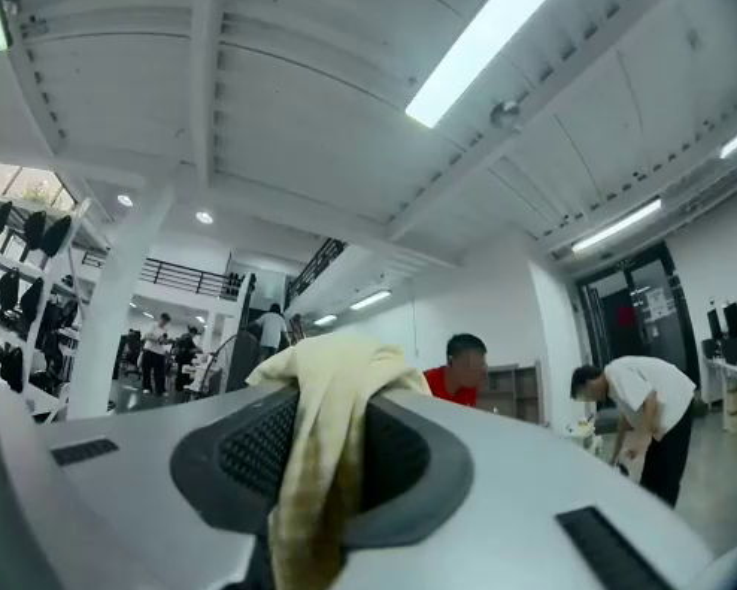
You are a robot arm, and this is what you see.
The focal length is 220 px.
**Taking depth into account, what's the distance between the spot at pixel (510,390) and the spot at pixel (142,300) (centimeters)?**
Just about 903.2 cm.

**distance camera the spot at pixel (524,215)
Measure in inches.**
Approximately 94.0 in.

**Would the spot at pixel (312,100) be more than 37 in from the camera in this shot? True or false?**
True.

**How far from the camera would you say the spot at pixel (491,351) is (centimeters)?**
Approximately 256.5 cm.

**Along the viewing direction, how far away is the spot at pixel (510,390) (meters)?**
2.241 m, roughly.

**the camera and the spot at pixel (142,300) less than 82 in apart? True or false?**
False.

